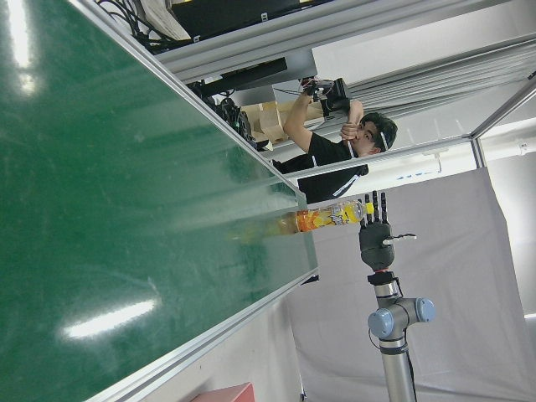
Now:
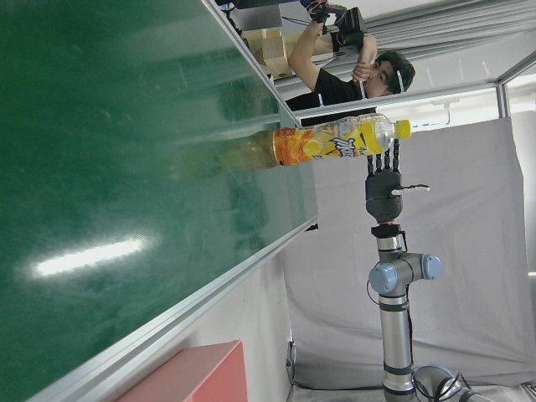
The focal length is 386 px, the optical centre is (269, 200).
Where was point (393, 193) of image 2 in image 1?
[384, 242]
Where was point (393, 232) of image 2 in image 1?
[387, 279]
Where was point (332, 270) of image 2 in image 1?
[336, 320]
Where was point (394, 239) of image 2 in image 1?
[390, 285]
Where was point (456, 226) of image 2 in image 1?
[449, 270]
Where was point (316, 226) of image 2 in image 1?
[316, 277]
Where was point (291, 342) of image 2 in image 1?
[303, 395]
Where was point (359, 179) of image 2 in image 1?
[354, 231]
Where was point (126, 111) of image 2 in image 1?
[170, 207]
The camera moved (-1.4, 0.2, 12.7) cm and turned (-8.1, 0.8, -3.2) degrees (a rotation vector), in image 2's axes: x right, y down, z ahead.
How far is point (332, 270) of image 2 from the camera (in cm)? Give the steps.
Same point in image 1: (336, 320)
Lens distortion: small
With the camera's turn undone = (336, 320) rotated by (8.1, -0.8, 3.2) degrees = (323, 265)
Disparity in x = 323 - 332 = -9 px, too small to triangulate
Estimated depth ≈ 154.8 cm
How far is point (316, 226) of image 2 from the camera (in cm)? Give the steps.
Same point in image 1: (316, 277)
Lens distortion: small
With the camera's turn undone = (316, 277) rotated by (8.1, -0.8, 3.2) degrees = (307, 224)
Disparity in x = 307 - 316 = -9 px, too small to triangulate
Estimated depth ≈ 131.4 cm
